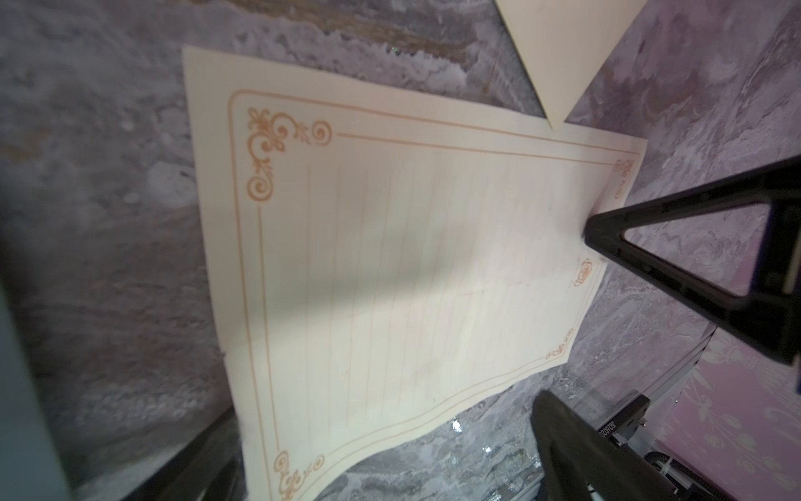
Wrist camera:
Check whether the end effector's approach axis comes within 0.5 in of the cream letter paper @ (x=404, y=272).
No.

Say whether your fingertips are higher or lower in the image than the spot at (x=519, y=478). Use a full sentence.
In the image, the fingertips appear higher than the spot at (x=519, y=478).

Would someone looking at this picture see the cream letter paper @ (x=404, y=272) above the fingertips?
Yes.

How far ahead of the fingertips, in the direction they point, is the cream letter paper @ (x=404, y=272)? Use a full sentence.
Along the tool axis, the cream letter paper @ (x=404, y=272) sits beyond the tool tip by 2.8 cm.

